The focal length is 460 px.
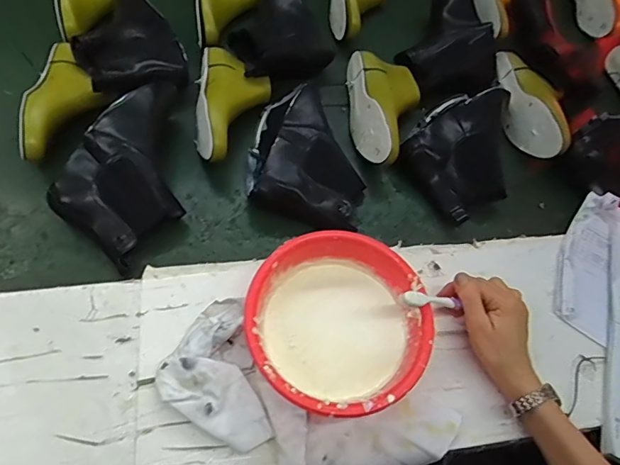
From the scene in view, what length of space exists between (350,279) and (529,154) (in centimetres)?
41.2

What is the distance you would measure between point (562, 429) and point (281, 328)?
1.002ft

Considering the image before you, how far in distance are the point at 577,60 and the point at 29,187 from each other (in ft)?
3.054

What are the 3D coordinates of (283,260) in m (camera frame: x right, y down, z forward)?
(-0.029, 0.031, 0.502)

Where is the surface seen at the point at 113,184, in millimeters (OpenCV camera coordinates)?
(-251, -61, 583)

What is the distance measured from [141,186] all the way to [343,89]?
379 millimetres

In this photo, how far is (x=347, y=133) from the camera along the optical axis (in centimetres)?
73.4

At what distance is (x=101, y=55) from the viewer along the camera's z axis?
2.259 feet

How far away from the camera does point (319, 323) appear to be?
51.4cm

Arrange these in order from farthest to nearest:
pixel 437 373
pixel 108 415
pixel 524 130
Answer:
pixel 524 130 > pixel 437 373 > pixel 108 415

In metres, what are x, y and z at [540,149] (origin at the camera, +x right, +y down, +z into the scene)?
(0.365, -0.131, 0.723)

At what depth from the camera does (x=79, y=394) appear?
47.5cm

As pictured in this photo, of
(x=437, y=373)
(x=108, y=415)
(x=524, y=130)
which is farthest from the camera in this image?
(x=524, y=130)

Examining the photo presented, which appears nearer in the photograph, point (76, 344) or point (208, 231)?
point (76, 344)

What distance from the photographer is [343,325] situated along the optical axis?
51.6 cm

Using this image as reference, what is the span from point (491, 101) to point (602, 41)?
42.9cm

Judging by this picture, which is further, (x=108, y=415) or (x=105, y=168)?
(x=105, y=168)

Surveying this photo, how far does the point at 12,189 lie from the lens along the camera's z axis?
63.7 centimetres

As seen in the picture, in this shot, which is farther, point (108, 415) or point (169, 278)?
point (169, 278)

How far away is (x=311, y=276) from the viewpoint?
53.6 cm

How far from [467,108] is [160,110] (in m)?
0.454

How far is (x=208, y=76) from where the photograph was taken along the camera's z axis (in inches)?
27.94

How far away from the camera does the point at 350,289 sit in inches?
20.96
